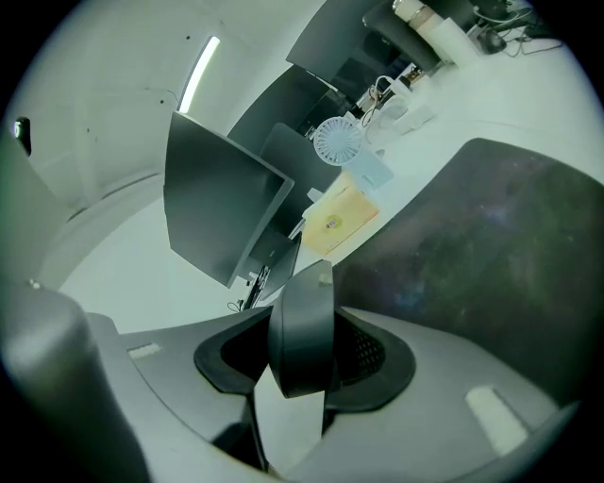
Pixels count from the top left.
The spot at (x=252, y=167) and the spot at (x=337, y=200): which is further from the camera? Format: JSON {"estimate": "spot at (x=252, y=167)"}
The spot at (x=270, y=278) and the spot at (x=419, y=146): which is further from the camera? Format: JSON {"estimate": "spot at (x=270, y=278)"}
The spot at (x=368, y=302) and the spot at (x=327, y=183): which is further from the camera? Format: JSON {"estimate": "spot at (x=327, y=183)"}
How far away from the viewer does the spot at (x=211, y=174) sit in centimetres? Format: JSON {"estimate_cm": 25.2}
